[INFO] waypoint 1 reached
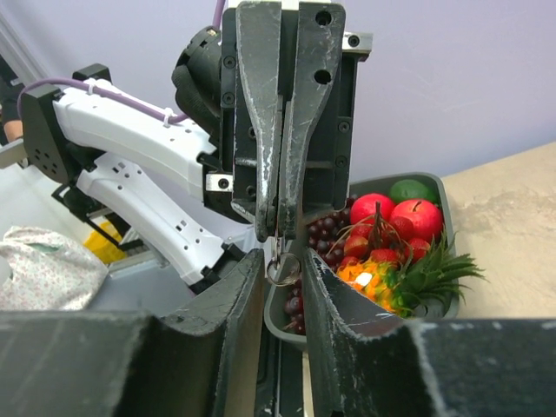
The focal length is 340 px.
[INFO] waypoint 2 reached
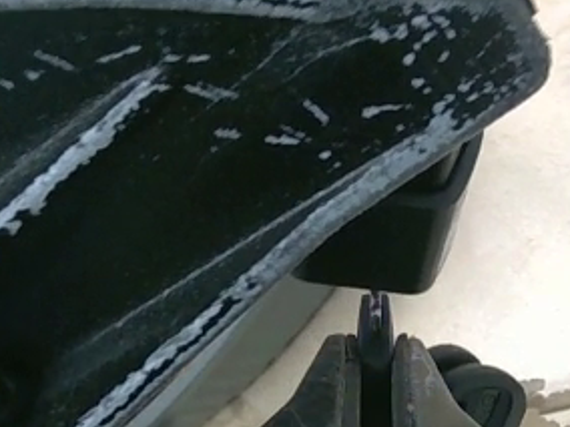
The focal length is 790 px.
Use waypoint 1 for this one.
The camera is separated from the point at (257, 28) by 6.0 inches.
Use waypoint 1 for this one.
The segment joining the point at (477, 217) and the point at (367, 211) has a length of 7.1 inches.
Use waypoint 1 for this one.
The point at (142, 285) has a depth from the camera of 30.9 inches.
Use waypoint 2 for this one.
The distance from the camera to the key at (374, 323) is 5.2 inches.
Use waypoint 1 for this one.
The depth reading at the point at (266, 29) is 6.0 inches.
